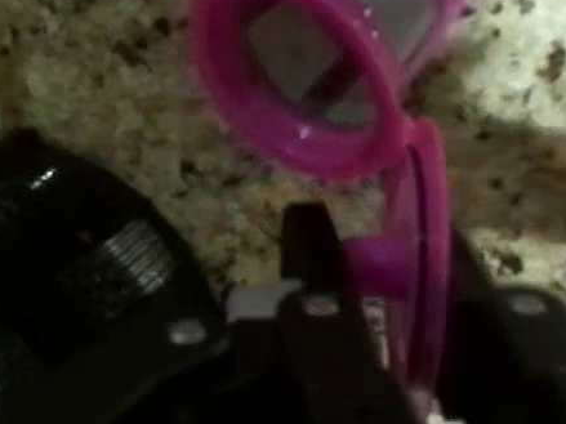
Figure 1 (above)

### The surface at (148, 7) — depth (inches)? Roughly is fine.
10

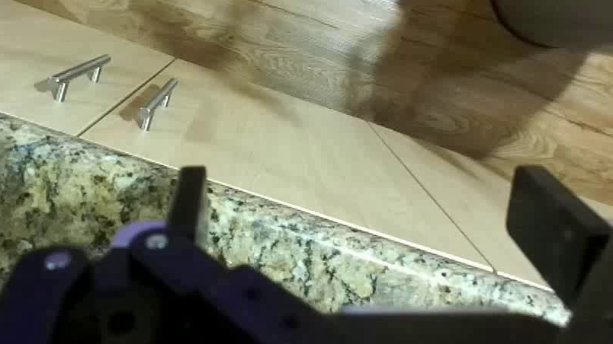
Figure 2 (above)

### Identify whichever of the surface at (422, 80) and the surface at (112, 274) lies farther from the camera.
surface at (422, 80)

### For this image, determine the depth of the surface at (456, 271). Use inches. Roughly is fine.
16

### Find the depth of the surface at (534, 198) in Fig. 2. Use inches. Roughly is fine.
6

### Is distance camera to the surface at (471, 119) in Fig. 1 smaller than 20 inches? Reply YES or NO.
YES

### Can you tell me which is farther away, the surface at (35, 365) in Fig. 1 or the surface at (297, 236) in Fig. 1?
surface at (35, 365) in Fig. 1

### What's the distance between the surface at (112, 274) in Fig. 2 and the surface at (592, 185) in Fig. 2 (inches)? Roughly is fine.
48

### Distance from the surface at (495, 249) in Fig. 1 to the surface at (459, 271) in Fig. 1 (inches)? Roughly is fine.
4

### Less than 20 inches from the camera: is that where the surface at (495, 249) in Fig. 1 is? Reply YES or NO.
YES

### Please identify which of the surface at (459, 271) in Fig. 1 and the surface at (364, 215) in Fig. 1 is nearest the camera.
surface at (459, 271) in Fig. 1

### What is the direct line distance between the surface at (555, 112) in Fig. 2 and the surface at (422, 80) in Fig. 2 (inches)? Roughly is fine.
10

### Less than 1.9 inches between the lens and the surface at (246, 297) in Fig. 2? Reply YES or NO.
NO

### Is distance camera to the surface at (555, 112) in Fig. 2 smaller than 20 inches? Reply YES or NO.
NO

